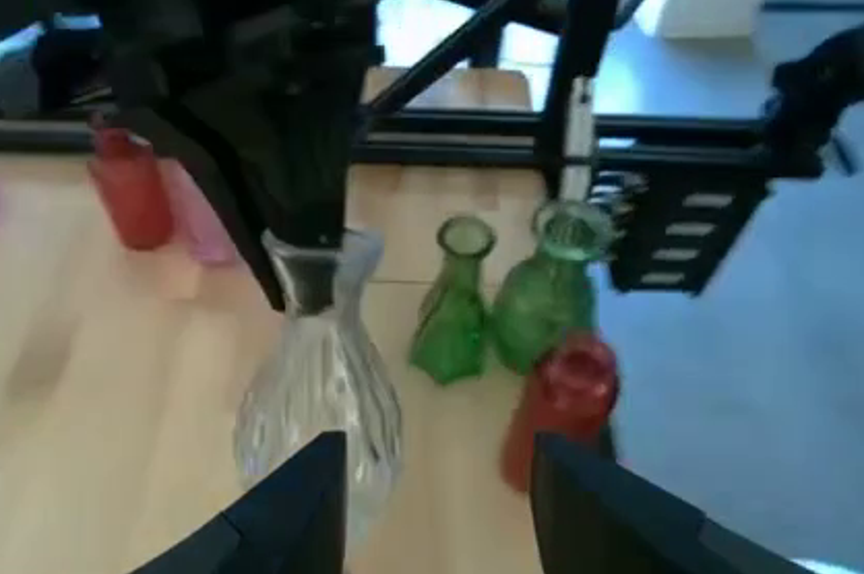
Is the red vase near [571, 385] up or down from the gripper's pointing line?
Down.
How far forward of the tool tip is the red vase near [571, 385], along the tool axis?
Approximately 0.236 m.
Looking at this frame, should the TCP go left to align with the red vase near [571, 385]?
No.
